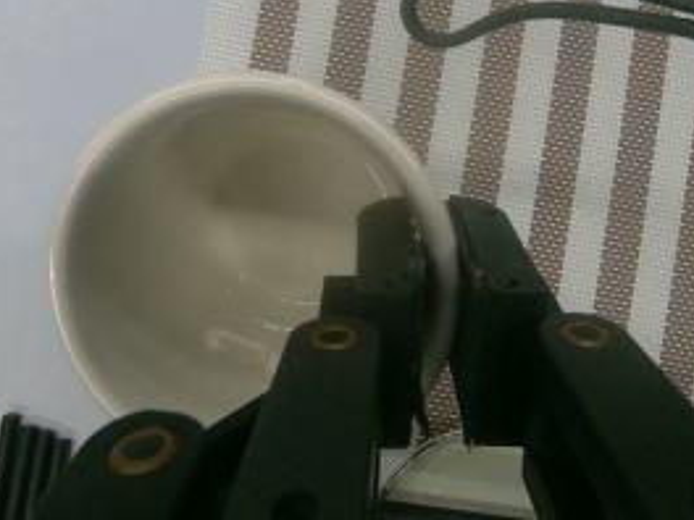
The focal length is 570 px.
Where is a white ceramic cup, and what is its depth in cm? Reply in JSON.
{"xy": [230, 177], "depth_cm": 14.5}
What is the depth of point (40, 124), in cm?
16.4
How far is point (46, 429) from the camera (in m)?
0.160
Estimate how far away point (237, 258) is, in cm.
15.6
